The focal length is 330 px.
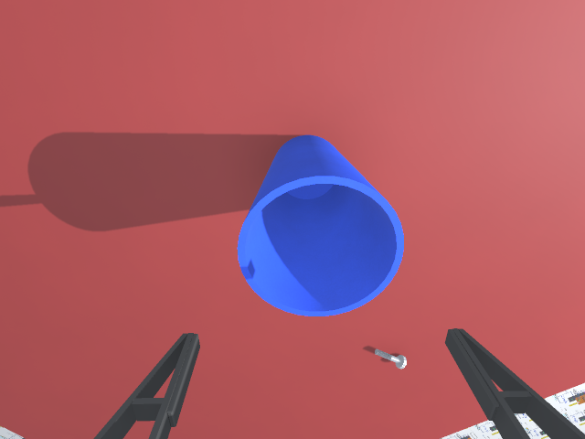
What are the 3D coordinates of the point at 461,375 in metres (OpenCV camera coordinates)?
(0.167, 0.155, 0.330)

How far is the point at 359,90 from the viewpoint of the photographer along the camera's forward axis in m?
0.205

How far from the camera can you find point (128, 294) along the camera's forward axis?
10.91 inches

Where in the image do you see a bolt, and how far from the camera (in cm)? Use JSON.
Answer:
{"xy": [396, 359], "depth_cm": 30.7}

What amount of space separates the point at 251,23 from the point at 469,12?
123 mm

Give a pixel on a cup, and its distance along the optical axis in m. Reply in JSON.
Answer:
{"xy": [318, 233], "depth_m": 0.199}

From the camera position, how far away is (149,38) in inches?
7.52

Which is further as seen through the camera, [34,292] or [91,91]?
[34,292]

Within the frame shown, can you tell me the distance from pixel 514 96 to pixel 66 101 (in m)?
0.280

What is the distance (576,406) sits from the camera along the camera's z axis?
1.858m

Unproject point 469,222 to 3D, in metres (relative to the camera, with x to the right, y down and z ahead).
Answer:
(0.133, 0.002, 0.250)

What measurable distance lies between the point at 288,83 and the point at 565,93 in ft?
0.570

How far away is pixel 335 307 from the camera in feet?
0.493

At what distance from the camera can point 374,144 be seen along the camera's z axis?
221 millimetres

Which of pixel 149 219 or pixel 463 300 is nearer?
pixel 149 219

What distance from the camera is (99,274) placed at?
0.267 m

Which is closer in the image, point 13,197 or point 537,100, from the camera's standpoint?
point 537,100

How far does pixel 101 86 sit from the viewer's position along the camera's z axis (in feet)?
0.664

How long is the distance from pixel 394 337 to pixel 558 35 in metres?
0.250
